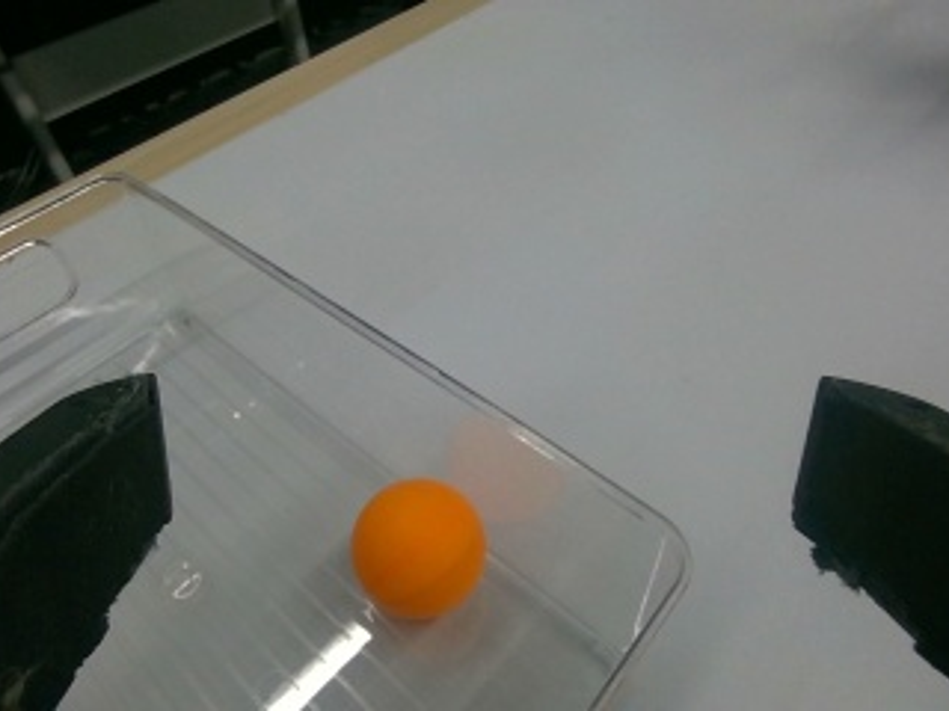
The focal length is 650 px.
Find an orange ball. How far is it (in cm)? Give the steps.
Position in the image: (416, 540)
Edges: (418, 481), (418, 617)
Size in the image = 617 - 481 = 136 px
Real size ~ 3.8 cm
Distance from the camera = focal length * real size / size in the image = 650 * 3.8 / 136 = 18.2 cm
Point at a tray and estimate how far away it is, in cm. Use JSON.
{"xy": [111, 288], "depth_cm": 33.7}
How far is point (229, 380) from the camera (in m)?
0.283
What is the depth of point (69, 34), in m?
1.480
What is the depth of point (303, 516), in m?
0.234
